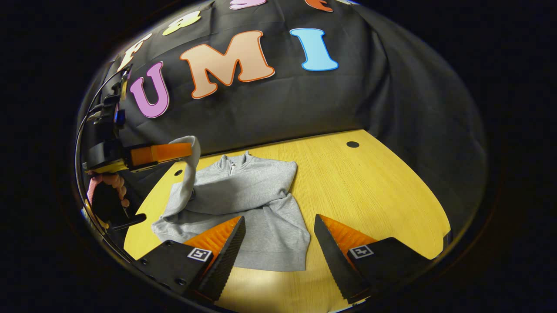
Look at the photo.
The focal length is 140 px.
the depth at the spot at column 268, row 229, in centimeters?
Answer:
27.4 centimeters
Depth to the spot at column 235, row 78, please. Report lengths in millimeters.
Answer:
453 millimeters
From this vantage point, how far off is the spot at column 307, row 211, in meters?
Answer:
0.304 meters
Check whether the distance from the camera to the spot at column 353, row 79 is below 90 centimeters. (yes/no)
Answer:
Yes
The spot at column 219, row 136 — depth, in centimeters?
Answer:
59.3 centimeters
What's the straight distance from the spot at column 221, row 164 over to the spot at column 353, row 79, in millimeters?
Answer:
746 millimeters
